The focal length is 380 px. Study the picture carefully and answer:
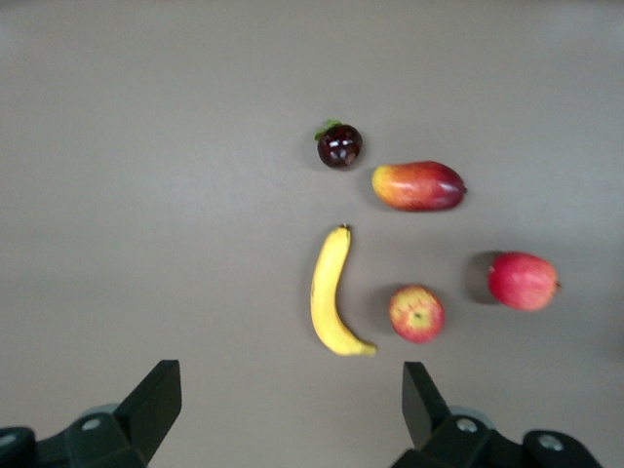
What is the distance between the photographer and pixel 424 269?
1.790 feet

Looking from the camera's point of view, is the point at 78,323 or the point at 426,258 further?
the point at 78,323

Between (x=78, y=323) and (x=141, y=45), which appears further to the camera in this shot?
(x=78, y=323)

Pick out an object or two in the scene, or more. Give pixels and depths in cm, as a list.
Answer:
- banana [331, 293]: 53.3 cm
- apple [416, 312]: 48.9 cm

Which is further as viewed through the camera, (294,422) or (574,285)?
(294,422)

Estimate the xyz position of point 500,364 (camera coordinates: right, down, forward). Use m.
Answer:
(0.268, 0.182, 0.543)

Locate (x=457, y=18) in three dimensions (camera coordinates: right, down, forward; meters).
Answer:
(0.197, -0.304, 0.517)

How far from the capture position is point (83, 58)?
0.577 metres

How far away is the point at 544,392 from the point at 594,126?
14.89 inches

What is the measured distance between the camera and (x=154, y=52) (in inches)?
22.23

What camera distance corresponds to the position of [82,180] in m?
0.590

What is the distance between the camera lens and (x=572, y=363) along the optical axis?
53.2 cm

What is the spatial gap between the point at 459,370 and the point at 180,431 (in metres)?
0.446

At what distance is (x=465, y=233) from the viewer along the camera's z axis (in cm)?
53.5

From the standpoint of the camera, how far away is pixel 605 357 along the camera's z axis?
1.729ft

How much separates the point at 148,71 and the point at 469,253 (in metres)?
0.546

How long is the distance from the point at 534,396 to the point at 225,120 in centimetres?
60.5

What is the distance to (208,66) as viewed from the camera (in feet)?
1.830
